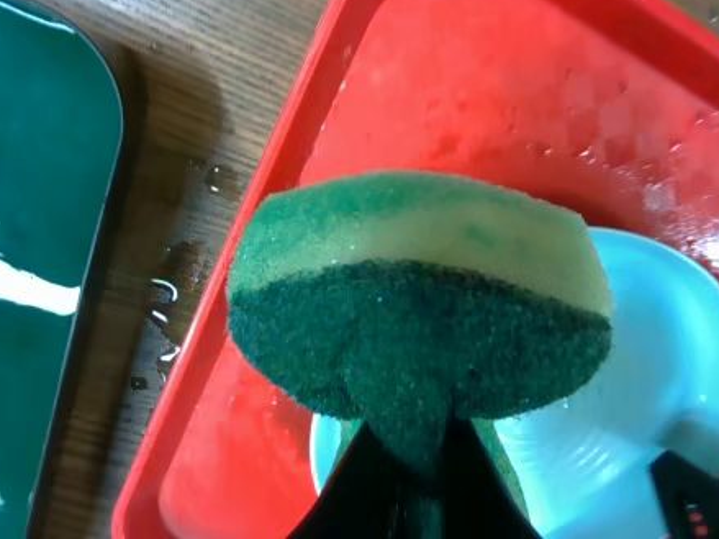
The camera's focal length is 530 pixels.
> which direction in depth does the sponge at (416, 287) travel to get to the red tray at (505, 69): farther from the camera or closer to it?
Farther.
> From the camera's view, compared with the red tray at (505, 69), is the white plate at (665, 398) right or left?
Right.
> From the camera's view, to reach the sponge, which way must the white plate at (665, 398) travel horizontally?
Left.
